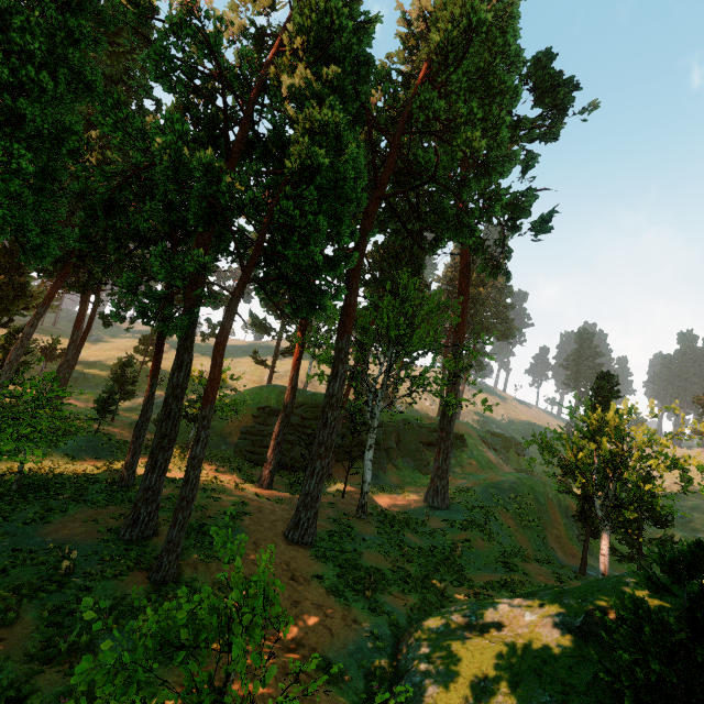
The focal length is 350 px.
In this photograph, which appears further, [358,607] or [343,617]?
[358,607]

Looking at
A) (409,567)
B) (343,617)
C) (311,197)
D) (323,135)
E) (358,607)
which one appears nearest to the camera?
(343,617)

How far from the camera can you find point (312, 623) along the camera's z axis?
38.6 feet

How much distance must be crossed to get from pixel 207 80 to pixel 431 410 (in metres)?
64.4

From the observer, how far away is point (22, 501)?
1645 centimetres

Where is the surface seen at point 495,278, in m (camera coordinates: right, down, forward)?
(11.63, -5.93, 28.52)

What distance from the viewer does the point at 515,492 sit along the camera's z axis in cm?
3319

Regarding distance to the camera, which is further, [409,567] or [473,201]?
[473,201]

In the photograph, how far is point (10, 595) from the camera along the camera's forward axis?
1034 centimetres

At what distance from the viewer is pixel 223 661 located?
30.3ft

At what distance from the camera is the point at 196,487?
12688 millimetres

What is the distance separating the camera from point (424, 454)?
42688mm

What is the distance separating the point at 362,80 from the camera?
17109 millimetres

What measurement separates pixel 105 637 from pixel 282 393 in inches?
1224

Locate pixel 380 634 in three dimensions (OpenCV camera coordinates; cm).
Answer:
(95, 952, 1188)

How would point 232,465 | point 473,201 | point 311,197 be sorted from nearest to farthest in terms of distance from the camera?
point 311,197, point 473,201, point 232,465

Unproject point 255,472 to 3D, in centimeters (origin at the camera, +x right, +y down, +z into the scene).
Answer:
(-794, 993, 2903)

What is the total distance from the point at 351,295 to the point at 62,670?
16.9 meters

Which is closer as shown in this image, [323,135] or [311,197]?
[311,197]

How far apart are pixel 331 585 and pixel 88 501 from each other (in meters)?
11.9

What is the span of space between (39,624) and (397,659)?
1018 centimetres

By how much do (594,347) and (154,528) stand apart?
273 ft

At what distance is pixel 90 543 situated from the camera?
43.7 ft
